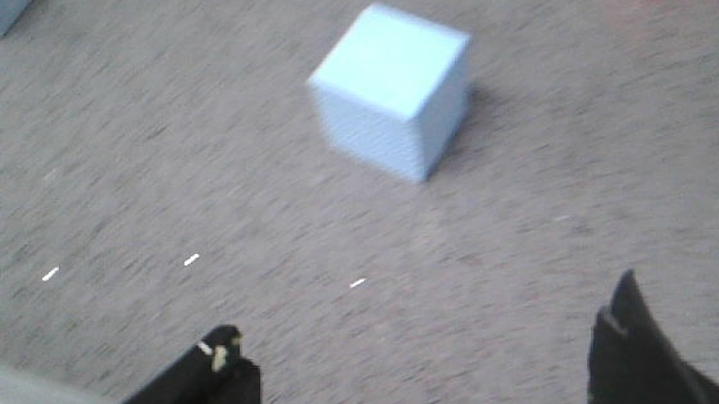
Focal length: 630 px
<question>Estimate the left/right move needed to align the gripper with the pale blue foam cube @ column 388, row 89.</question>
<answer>From here, 0.013m left.</answer>
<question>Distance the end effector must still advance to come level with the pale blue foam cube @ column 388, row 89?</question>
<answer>The pale blue foam cube @ column 388, row 89: 0.214m.</answer>
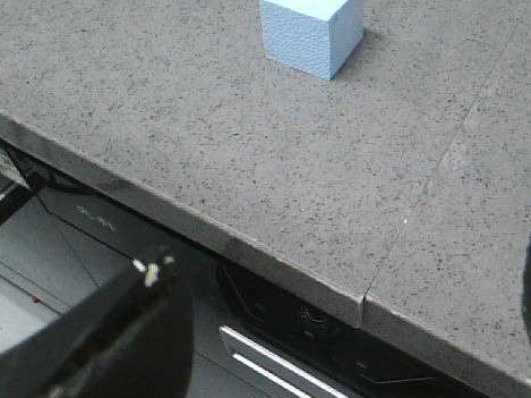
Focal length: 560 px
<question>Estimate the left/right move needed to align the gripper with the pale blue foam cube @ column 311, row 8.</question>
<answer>From here, 0.027m left.</answer>
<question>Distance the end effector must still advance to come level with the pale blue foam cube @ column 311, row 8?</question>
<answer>The pale blue foam cube @ column 311, row 8: 0.310m.</answer>
